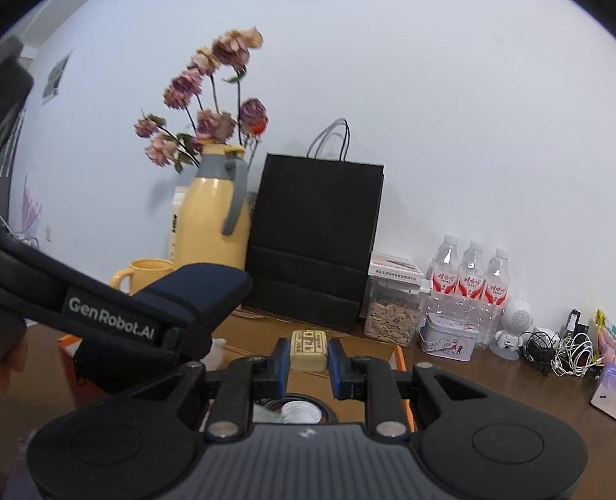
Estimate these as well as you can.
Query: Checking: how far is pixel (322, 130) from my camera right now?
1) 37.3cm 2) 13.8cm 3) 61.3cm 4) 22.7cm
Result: 3) 61.3cm
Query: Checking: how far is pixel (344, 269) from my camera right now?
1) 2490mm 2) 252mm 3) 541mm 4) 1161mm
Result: 3) 541mm
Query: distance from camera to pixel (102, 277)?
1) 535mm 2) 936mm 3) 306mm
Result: 2) 936mm
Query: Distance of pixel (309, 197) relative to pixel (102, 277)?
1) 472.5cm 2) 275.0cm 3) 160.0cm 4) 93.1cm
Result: 4) 93.1cm
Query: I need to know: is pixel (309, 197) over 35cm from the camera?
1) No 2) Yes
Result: 2) Yes
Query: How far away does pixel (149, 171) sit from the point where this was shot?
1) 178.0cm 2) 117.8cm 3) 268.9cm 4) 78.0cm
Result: 4) 78.0cm
